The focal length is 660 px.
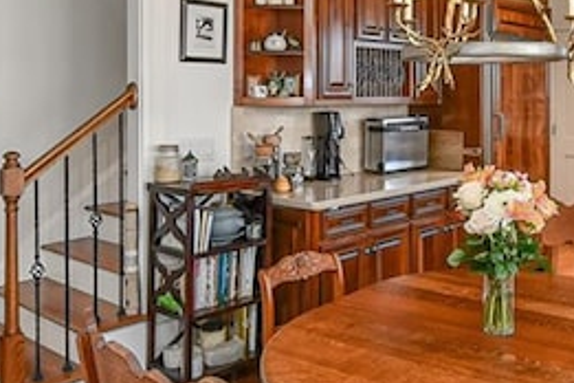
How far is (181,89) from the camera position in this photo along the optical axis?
3.70 m

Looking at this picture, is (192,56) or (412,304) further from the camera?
(192,56)

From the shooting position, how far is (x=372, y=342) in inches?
74.5

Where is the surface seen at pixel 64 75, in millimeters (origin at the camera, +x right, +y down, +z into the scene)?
(-1365, -757, 4520)

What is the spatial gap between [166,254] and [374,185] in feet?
3.90

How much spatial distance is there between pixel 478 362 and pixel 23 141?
3.47m

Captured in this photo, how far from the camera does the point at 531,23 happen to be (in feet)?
17.9

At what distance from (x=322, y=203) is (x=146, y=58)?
3.82 feet

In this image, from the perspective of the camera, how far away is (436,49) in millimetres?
1994

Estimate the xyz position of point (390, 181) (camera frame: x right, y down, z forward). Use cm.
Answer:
(64, -6, 404)

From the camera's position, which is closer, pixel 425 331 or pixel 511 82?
pixel 425 331

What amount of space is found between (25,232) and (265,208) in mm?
1753

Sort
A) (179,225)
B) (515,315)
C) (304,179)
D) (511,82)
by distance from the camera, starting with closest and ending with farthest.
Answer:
(515,315)
(179,225)
(304,179)
(511,82)

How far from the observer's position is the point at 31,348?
12.3ft

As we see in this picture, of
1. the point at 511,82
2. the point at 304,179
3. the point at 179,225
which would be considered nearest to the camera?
the point at 179,225

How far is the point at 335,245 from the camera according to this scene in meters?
3.54

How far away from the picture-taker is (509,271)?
5.75 ft

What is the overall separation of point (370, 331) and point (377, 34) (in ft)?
8.38

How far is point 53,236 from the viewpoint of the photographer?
4644 mm

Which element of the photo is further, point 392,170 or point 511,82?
point 511,82

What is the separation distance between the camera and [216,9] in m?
3.74

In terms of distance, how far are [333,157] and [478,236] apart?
2.45m

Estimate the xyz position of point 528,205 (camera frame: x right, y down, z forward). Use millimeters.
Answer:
(646, 43, 1710)
